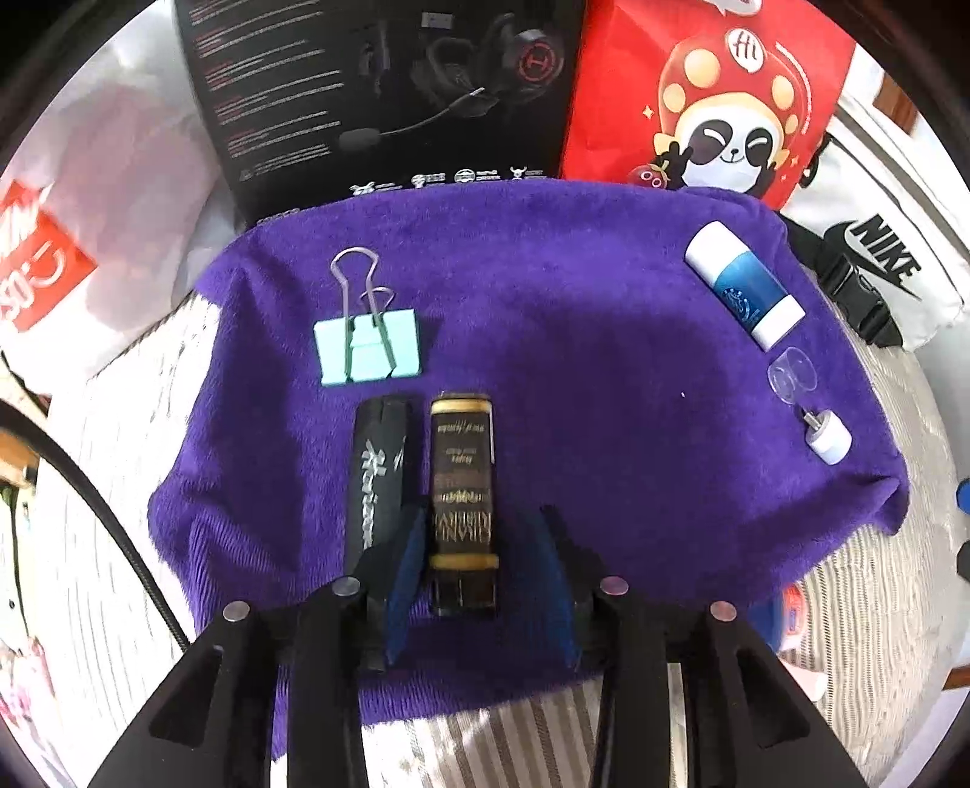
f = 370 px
Length of the straight line joining the gold-trimmed black lighter near column 462, row 485 and the black pen-like stick near column 374, row 479? Roughly is fine.

3 centimetres

I'm about to grab the gold-trimmed black lighter. How wide is it?
Options: 4 centimetres | 2 centimetres

2 centimetres

Can you tell me which is farther away, the black pen-like stick or the purple towel?
Options: the black pen-like stick | the purple towel

the purple towel

Could you estimate how far the mint binder clip is from the camera?
Options: 1 centimetre | 14 centimetres | 7 centimetres | 3 centimetres

14 centimetres

